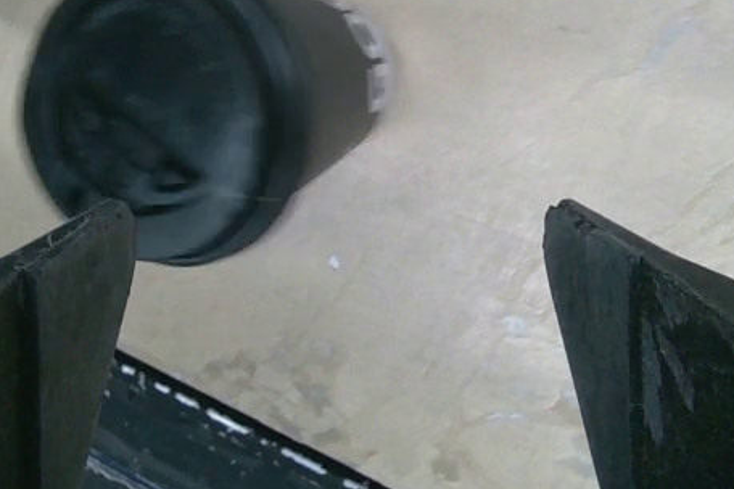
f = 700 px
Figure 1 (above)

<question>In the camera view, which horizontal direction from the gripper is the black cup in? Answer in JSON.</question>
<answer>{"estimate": "left"}</answer>
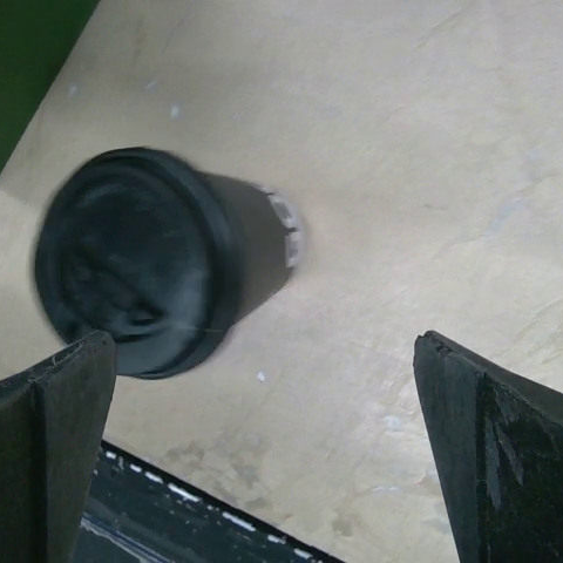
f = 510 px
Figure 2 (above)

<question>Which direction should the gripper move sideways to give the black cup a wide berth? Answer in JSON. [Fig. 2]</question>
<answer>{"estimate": "right"}</answer>
